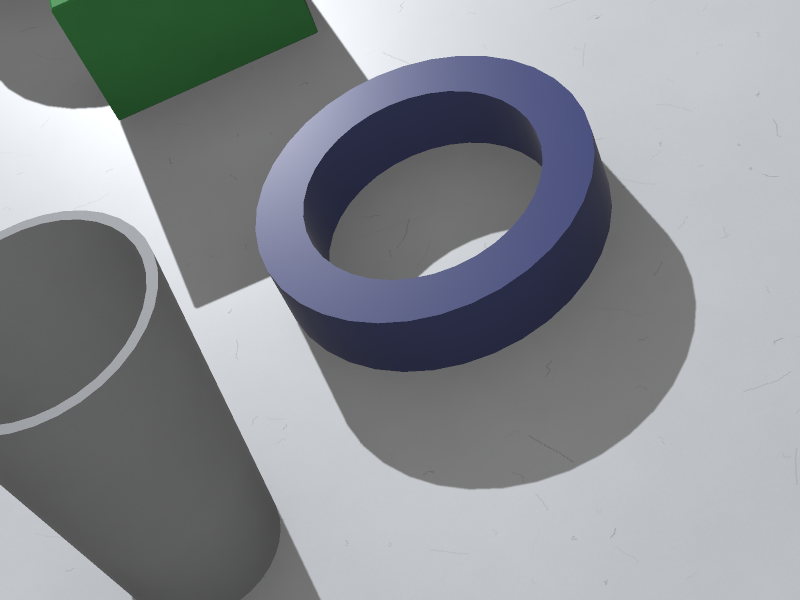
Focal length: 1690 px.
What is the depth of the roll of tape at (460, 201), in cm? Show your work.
Physical span ≈ 10.4 cm
Opposite edges: (280, 292), (593, 135)
Span in pixels = √((593 - 280)² + (292 - 135)²) = 350 px
Distance = focal length · physical span / span in pixels = 1690 · 10.4 / 350 = 50.2 cm
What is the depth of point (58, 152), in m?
0.614
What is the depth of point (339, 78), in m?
0.592
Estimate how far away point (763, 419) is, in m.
0.451
